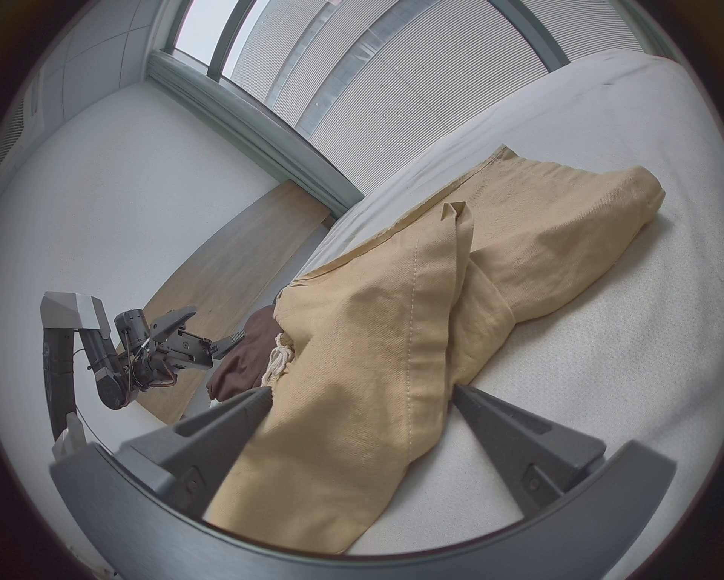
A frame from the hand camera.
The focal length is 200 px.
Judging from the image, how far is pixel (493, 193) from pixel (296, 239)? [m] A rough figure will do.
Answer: 1.12
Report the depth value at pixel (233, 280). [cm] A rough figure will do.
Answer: 84
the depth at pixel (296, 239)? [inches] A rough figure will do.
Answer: 44
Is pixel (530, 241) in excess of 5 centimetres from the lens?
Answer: yes
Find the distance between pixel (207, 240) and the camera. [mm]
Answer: 819
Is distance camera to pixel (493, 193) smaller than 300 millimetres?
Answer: yes
